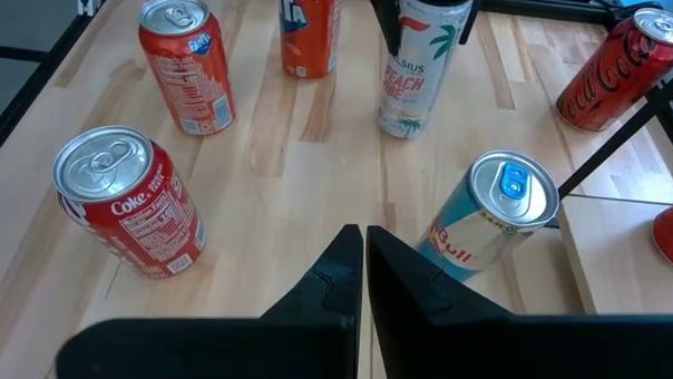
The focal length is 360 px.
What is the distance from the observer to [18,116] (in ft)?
1.220

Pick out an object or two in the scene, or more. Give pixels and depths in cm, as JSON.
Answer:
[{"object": "Red Bull can", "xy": [491, 214], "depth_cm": 19.7}]

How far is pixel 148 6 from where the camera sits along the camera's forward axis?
290 millimetres

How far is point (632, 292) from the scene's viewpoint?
27.3 cm

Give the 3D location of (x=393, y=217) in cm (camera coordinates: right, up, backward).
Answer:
(5.4, -2.7, -34.1)

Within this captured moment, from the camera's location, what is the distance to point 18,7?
6.305 ft

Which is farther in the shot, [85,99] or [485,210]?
[85,99]

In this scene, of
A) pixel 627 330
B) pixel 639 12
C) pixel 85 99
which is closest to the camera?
pixel 627 330

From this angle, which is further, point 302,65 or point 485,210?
point 302,65

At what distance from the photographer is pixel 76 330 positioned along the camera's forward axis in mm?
269

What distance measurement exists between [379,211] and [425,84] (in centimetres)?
12.6

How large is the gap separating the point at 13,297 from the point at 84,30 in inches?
13.41

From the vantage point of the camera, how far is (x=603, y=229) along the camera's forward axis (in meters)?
0.300

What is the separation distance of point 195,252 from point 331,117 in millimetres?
202

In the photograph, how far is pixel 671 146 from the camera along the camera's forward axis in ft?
1.382

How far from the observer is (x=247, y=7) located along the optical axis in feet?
1.654

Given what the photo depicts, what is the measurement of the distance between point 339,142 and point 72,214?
245 mm

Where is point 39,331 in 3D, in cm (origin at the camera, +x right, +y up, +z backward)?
(-22.0, -10.5, -26.7)
